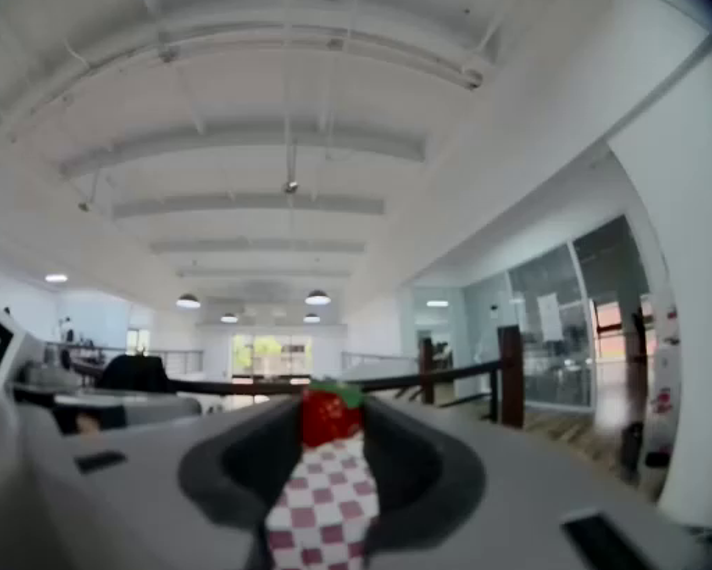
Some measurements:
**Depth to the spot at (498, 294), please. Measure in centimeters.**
370.8 cm

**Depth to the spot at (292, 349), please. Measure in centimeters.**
696.1 cm

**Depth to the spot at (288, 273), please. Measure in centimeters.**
612.7 cm

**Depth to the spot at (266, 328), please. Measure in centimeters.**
661.2 cm

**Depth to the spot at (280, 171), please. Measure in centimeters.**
301.4 cm

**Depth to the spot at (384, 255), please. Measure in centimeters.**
416.2 cm

